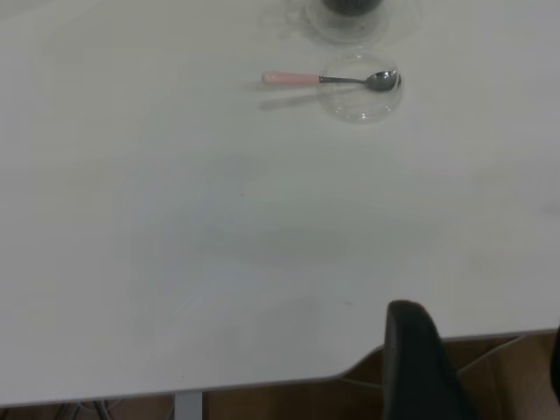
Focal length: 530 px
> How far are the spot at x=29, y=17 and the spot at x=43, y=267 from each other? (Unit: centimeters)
31 centimeters
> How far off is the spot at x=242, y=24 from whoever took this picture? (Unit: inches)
24 inches
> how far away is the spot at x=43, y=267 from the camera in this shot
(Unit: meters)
0.50 meters
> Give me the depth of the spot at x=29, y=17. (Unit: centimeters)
63 centimeters
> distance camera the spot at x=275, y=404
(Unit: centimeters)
112 centimeters
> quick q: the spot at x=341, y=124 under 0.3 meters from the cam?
Nope
